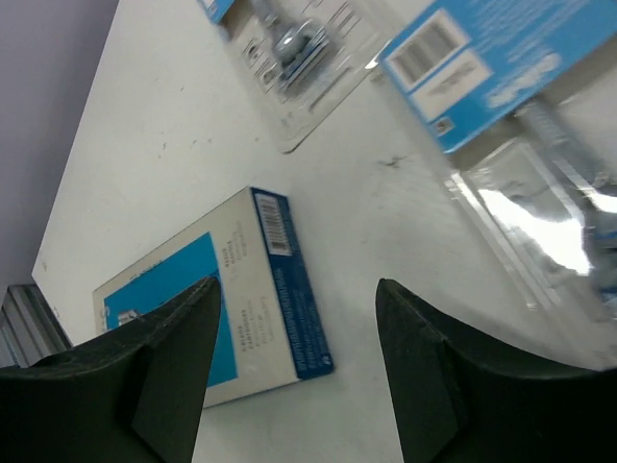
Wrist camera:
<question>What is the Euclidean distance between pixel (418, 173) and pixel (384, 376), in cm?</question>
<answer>10 centimetres.</answer>
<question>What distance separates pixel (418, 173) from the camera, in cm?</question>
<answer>21 centimetres.</answer>
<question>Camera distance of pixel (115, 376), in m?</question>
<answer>0.07 metres.</answer>
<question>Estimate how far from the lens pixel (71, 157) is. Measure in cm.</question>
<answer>47 centimetres.</answer>
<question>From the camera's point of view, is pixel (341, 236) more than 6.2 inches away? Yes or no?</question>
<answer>Yes.</answer>
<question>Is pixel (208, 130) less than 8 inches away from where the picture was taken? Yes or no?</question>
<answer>No.</answer>
